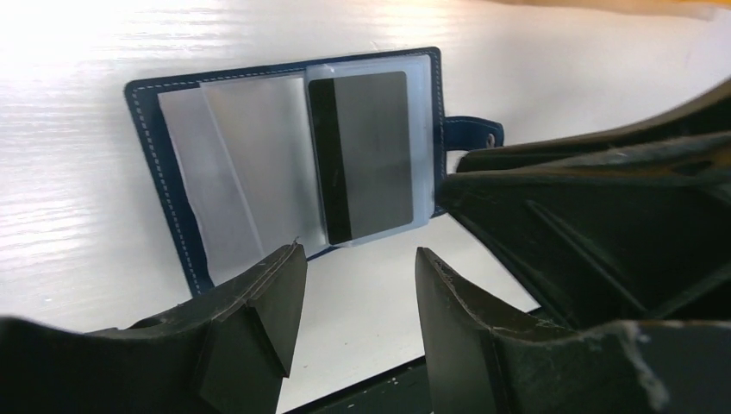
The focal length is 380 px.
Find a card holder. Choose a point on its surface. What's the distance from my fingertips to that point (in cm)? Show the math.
Where the fingertips would meet: pixel (358, 252), depth ≈ 14.9 cm
Card holder: pixel (296, 148), depth ≈ 19.3 cm
Forward = object depth - fingertip depth = 19.3 - 14.9 = 4.4 cm
Right of the fingertips ≈ -3.4 cm
Down from the fingertips ≈ -4.9 cm
Straight-line distance = sqrt(forward^2 + right^2 + down^2) = sqrt(4.4^2 + (-3.4)^2 + (-4.9)^2) = 7.4 cm
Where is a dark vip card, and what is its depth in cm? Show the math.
Location: (359, 103)
Opposite edges: (356, 76), (372, 234)
Apparent size = sqrt((372 - 356)^2 + (234 - 76)^2) = 159 px
Actual size ≈ 8.7 cm
Distance = focal length * actual size / apparent size = 380 * 8.7 / 159 = 20.8 cm
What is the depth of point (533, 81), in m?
0.259
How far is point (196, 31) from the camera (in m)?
0.158
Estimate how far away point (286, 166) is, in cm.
19.3
